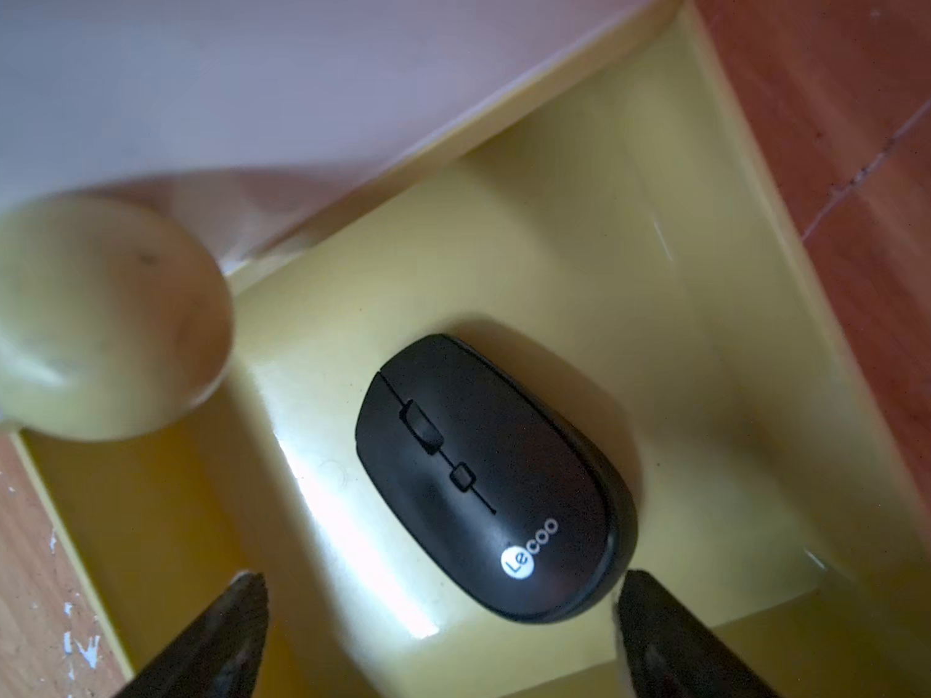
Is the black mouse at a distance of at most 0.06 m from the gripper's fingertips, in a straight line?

yes

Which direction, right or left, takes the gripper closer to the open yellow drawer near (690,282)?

right

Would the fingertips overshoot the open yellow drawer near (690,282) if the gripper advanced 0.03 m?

no

